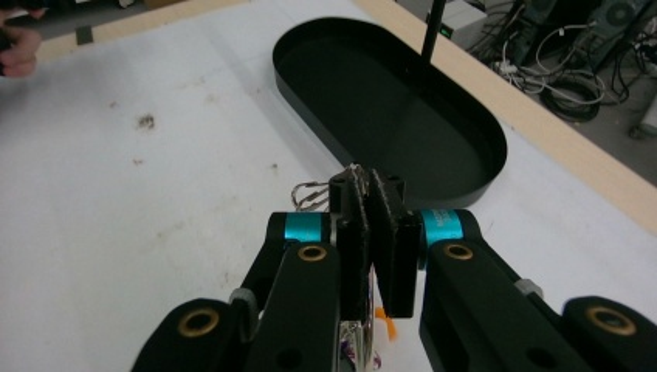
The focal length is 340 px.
How much distance separates the camera from point 411,55?
A: 396mm
B: 135mm
C: 193mm
D: 276mm
A

Let me know the depth of point 417,265.
A: 143mm
B: 81mm
C: 45mm
B

Tell me which of point 629,25 and point 481,117 sits nearer to the lens.
A: point 629,25
B: point 481,117
B

